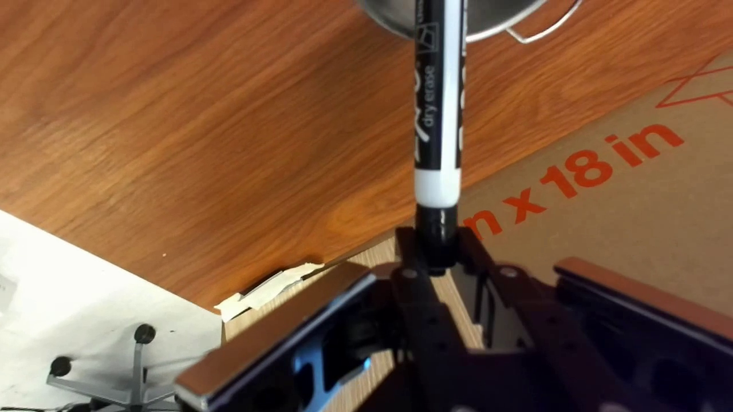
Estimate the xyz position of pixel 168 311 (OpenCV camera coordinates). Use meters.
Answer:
(-0.794, 0.410, 1.670)

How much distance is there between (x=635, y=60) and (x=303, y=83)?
20.7 cm

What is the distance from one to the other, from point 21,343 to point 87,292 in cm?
44.5

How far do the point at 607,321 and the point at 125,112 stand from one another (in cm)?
23.1

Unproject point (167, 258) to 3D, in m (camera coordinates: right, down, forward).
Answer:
(-0.146, 0.037, 0.306)

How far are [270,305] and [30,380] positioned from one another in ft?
7.054

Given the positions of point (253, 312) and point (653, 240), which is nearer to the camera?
point (653, 240)

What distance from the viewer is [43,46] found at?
7.44 inches

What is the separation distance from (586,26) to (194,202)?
0.257 meters

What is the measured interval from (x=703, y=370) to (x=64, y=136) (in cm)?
27.7

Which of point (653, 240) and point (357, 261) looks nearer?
point (653, 240)

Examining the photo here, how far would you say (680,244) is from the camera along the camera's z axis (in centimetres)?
24.0

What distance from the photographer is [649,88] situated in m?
0.283

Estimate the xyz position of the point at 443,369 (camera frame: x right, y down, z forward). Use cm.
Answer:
(1.5, 3.2, 8.3)

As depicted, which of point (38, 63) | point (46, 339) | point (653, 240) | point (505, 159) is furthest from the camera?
point (46, 339)

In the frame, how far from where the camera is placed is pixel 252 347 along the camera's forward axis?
0.093 metres

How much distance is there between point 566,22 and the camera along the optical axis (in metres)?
0.232

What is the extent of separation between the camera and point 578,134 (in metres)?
0.299

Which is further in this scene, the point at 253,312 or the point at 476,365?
the point at 253,312

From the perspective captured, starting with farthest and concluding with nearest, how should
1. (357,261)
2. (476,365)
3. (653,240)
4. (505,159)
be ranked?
(357,261)
(505,159)
(653,240)
(476,365)

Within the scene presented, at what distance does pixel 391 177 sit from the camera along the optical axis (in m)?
0.289

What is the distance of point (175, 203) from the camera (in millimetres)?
269

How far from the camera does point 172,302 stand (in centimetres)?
163.9
